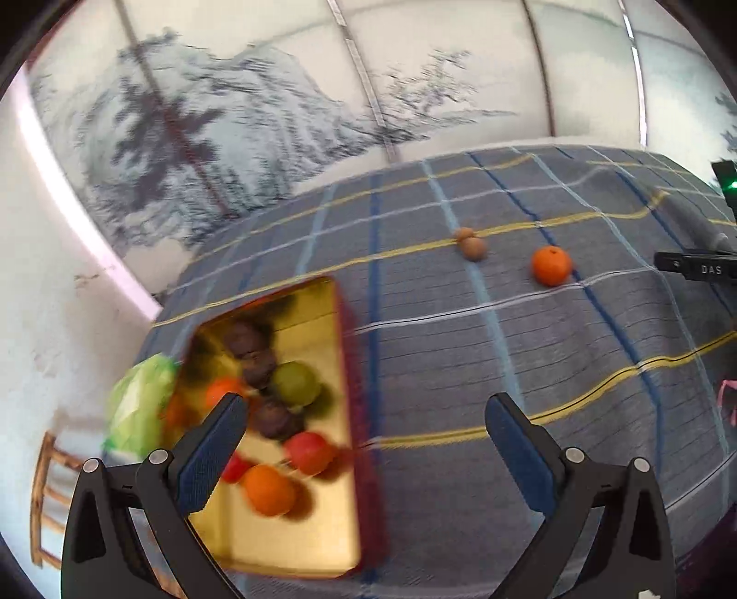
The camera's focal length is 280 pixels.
camera depth of the surface at (189, 297):
17.8 inches.
estimated depth of the surface at (206, 513):
6.6 inches.
Distance (the surface at (371, 525), the surface at (453, 232)):
12.0 inches.
the surface at (453, 232) range from camera:
12.6 inches.
camera-to-surface at (371, 525) distance:
4.6 inches.
point-to-point distance the surface at (189, 297)–the surface at (344, 240):
12.3 inches.
